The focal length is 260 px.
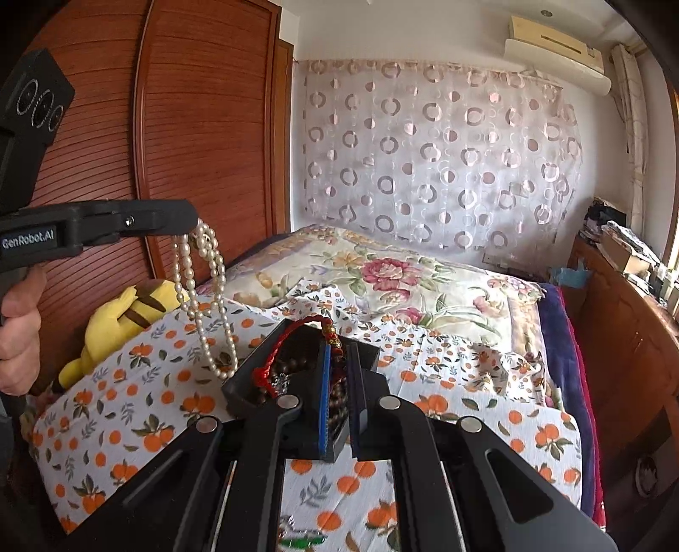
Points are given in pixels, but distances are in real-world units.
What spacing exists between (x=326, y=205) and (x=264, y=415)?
7.542ft

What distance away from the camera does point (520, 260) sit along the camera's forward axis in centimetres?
167.2

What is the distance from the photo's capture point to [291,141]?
2.081m

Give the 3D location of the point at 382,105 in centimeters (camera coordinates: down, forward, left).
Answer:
(-138.5, 163.9, -34.3)

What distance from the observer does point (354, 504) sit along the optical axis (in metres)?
0.178

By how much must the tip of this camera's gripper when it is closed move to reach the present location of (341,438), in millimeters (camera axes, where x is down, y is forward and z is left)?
(102, 80, -2)

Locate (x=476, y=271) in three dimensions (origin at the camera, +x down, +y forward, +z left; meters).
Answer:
(-0.077, 1.179, -0.693)

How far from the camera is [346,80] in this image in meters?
1.632

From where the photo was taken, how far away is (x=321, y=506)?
17.6cm

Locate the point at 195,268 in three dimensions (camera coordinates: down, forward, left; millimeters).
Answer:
(-76, 984, 601)

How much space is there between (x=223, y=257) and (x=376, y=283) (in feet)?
2.321

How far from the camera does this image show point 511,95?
45.99 inches

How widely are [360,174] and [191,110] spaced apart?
1.495m

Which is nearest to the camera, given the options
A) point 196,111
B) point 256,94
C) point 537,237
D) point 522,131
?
point 196,111

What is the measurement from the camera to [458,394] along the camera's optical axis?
28.4cm

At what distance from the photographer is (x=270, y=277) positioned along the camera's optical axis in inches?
39.09

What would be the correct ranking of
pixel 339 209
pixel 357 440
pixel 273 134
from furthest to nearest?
pixel 339 209 → pixel 273 134 → pixel 357 440

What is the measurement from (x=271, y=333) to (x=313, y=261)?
35.29 inches

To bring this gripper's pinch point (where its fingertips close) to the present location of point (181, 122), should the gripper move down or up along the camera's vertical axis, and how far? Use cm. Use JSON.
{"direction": "up", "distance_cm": 64.5}

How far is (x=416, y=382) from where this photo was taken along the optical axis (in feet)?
1.008

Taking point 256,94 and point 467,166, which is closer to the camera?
point 256,94

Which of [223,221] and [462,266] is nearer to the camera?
[223,221]

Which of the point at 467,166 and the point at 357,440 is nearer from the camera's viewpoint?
the point at 357,440

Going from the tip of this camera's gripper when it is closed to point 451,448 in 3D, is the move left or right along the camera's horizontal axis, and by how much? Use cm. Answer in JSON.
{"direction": "right", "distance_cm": 3.4}

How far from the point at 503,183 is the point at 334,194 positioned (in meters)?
1.399

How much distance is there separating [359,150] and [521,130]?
1.296m

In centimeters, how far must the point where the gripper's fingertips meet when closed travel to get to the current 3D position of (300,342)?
20.7
